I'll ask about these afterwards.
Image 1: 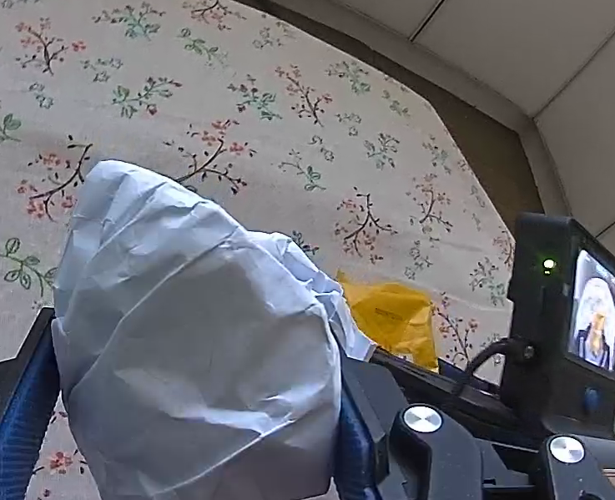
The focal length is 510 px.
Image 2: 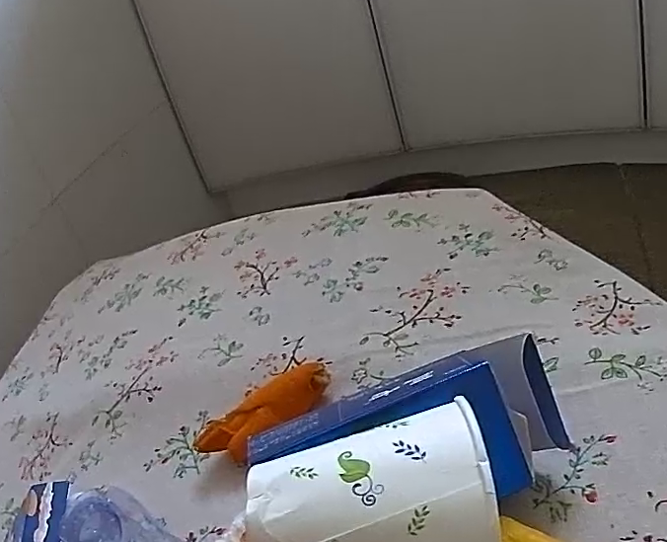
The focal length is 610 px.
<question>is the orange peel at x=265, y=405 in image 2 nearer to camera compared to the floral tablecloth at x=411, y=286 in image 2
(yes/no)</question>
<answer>Yes</answer>
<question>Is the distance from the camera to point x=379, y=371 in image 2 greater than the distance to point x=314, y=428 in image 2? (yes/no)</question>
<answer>Yes</answer>
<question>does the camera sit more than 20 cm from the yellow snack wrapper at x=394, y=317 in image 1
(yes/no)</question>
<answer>Yes</answer>
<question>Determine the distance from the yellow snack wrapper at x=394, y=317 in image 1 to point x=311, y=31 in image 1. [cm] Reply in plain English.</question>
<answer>distance from the yellow snack wrapper at x=394, y=317 in image 1 to point x=311, y=31 in image 1 is roughly 80.2 cm</answer>
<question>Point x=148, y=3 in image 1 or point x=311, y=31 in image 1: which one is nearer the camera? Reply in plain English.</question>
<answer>Weighing point x=148, y=3 in image 1 against point x=311, y=31 in image 1 for camera distance, the nearer is point x=148, y=3 in image 1.</answer>
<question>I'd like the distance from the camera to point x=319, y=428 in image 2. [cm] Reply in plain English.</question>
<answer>By my estimate, point x=319, y=428 in image 2 is 24.2 cm from the camera.</answer>
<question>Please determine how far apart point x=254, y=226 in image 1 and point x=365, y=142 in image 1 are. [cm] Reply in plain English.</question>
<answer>distance from point x=254, y=226 in image 1 to point x=365, y=142 in image 1 is roughly 14.6 cm</answer>
